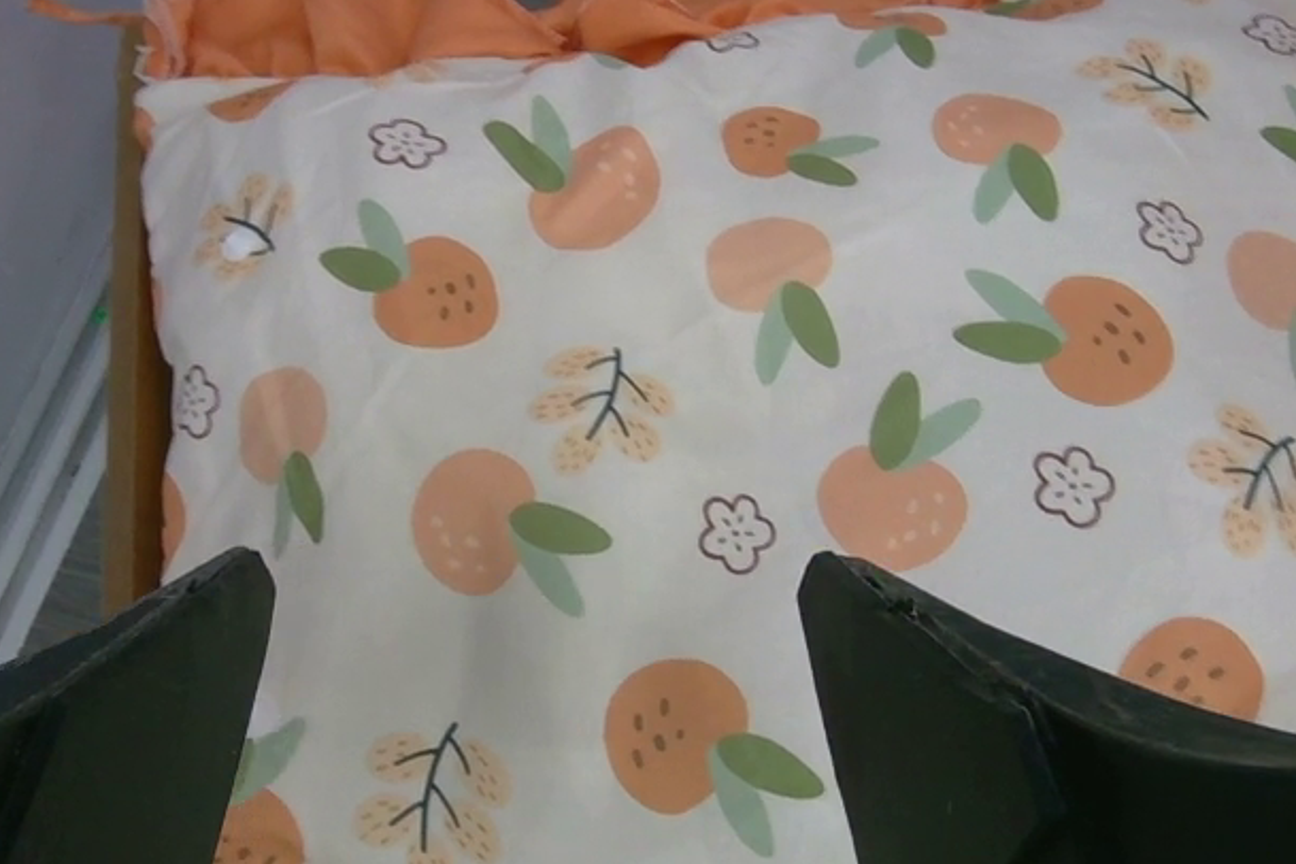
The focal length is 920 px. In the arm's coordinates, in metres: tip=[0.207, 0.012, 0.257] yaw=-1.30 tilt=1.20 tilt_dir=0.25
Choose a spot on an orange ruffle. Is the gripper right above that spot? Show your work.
Orange ruffle: pixel (258, 11)
Spot straight below the gripper: (540, 647)
Error right in the picture ~ -0.110 m
Error up in the picture ~ 0.248 m
Picture right, in the arm's axes = (cos(yaw), sin(yaw)) = (cos(-1.30), sin(-1.30)) = (0.267, -0.964)
Picture up, in the arm's axes = (-sin(yaw), cos(yaw)) = (0.964, 0.267)
Move = error right * picture right + error up * picture up = -0.110 * (0.267, -0.964) + 0.248 * (0.964, 0.267) = (0.210, 0.172) m
Goal = tip + move = (0.207, 0.012) + (0.210, 0.172) = (0.417, 0.184) m
Length of the move = sqrt(0.210**2 + 0.172**2) = 0.271 m
Lined up (within 0.02 m)? 0.271 >= 0.02, so no
